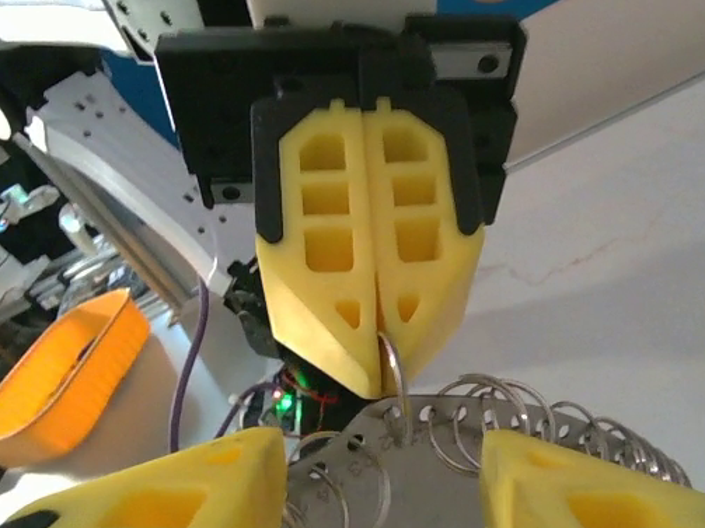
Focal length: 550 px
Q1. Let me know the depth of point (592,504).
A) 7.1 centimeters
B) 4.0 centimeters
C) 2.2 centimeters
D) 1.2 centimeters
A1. A) 7.1 centimeters

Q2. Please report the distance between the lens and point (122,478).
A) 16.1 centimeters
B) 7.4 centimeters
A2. B) 7.4 centimeters

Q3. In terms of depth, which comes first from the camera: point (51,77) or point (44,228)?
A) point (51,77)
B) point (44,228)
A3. A) point (51,77)

